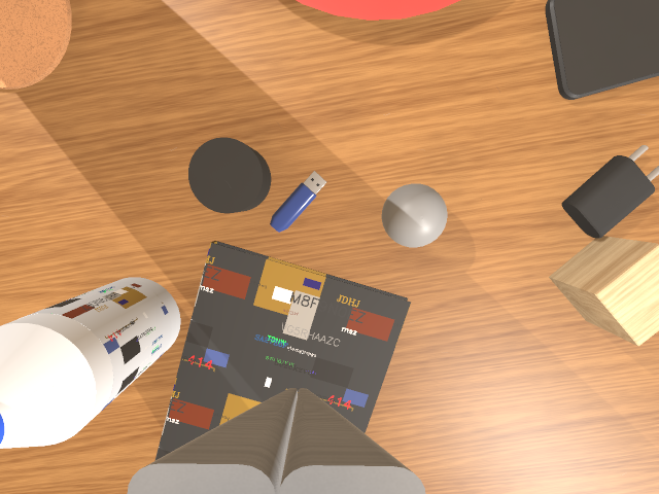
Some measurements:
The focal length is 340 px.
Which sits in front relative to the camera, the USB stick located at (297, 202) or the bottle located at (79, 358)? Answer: The bottle.
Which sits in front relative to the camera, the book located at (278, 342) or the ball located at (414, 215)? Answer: The ball.
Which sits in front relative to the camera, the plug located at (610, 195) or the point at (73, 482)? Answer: The plug located at (610, 195).
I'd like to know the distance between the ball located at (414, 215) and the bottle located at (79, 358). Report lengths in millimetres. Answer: 193 mm.
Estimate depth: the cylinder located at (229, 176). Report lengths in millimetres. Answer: 217 mm.
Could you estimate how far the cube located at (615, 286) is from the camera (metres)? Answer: 0.209 m.
